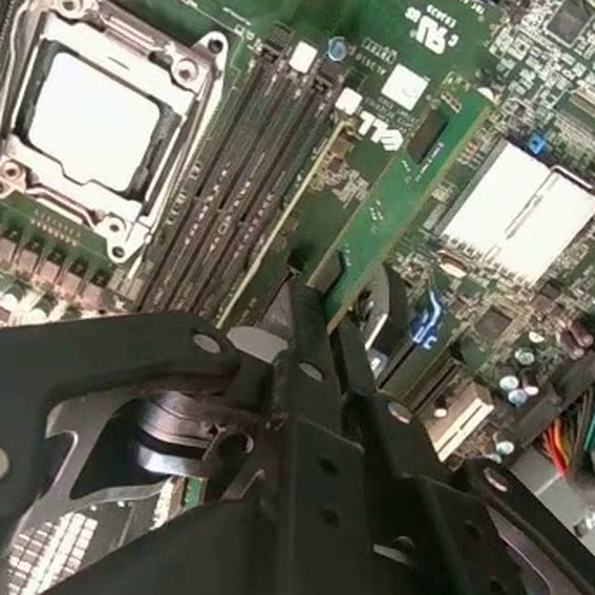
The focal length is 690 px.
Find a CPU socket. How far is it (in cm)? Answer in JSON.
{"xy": [108, 104], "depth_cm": 25.6}
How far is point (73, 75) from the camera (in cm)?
25.2
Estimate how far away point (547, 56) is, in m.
0.238
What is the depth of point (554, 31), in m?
0.233
